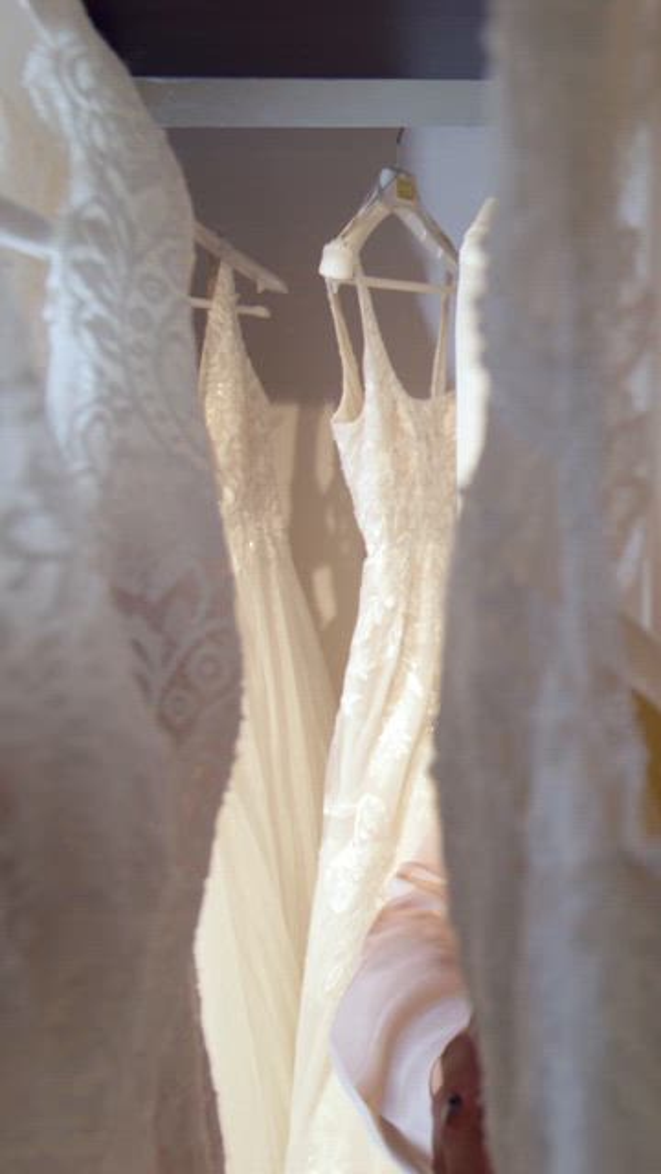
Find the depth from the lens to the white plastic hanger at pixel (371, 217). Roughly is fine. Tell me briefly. I'd say 2.6 m.
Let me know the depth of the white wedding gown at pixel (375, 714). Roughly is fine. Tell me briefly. I'd estimate 2.6 m.
